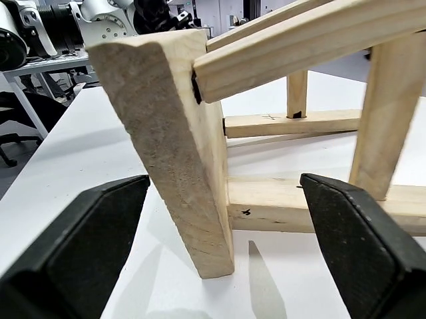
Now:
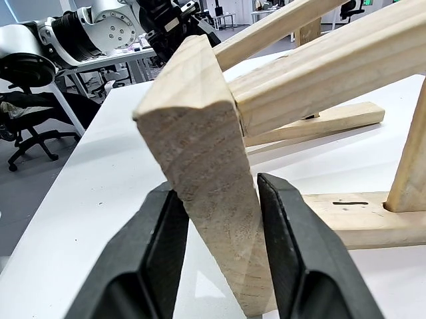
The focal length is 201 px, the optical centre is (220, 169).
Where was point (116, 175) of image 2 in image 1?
[84, 177]
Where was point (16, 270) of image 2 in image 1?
out of view
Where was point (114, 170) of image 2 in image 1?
[82, 171]
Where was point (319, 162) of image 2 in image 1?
[307, 162]
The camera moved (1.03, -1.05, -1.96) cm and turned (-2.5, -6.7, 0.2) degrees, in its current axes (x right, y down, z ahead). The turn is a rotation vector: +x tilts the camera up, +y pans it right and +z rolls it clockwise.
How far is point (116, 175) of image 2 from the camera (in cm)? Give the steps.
In image 1: (84, 177)
Lens distortion: small
Without the rotation = (84, 177) rotated by (2.5, 6.7, -0.2) degrees = (116, 168)
Disparity in y = 168 - 175 = -7 px, too small to triangulate
Depth: about 28.9 cm
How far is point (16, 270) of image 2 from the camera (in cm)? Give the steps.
In image 1: out of view, so can't triangulate
Depth: about 19.2 cm
